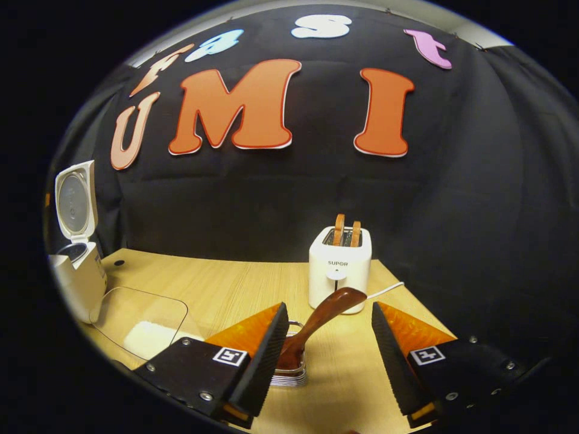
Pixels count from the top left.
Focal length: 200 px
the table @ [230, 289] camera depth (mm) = 456
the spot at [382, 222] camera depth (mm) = 515
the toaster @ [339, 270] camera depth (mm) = 314
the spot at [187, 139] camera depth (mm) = 428
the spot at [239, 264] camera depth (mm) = 590
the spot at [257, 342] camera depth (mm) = 83
